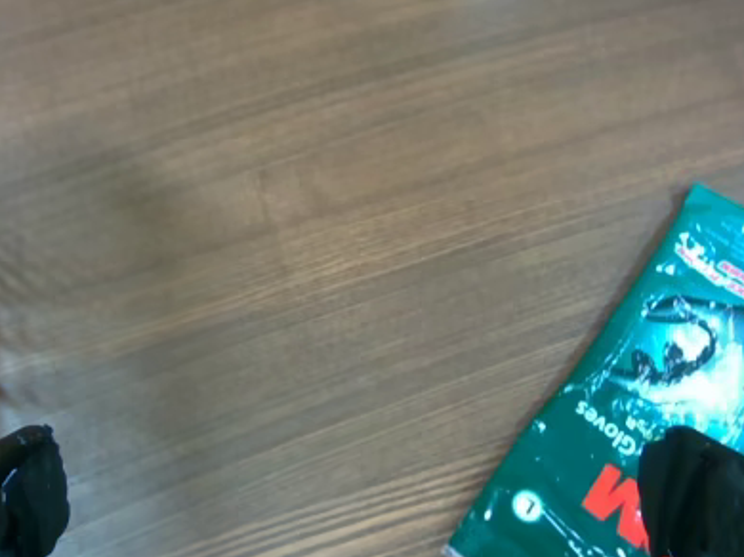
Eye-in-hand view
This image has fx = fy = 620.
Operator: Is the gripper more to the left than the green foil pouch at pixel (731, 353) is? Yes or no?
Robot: yes
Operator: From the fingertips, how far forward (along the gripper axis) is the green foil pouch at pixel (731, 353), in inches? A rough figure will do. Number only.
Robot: 9
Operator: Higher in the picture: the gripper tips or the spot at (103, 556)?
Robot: the gripper tips
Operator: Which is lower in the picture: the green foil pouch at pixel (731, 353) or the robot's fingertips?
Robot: the robot's fingertips
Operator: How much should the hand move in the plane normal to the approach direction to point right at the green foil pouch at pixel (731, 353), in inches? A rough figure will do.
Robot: 9 to the right, then 6 down
